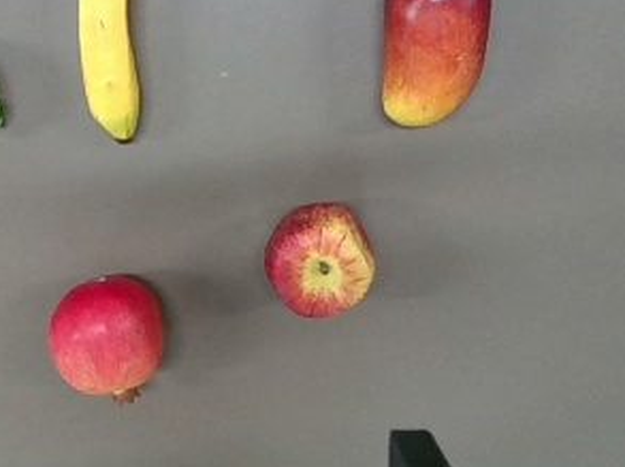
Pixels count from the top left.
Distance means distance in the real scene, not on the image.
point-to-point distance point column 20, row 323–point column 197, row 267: 0.138 meters
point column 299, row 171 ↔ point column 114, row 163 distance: 0.128 meters
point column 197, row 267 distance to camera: 0.586 meters
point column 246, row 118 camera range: 0.555 meters
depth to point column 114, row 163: 0.560 meters
